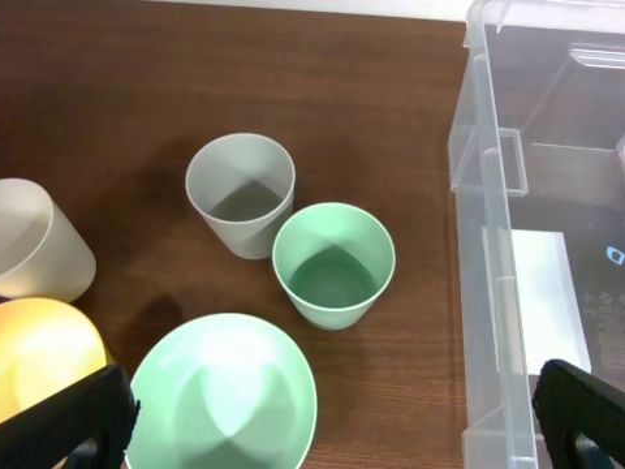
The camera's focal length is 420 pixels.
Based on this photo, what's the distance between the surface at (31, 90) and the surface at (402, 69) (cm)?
Approximately 41 centimetres.
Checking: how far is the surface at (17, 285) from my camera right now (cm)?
It's roughly 29 centimetres from the lens.
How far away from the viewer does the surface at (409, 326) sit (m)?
The surface at (409, 326) sits about 0.33 metres away.
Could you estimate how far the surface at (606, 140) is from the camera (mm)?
Looks like 393 millimetres.
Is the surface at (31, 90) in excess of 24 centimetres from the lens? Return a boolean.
True
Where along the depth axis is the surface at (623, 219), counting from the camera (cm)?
I'd say 37 centimetres.
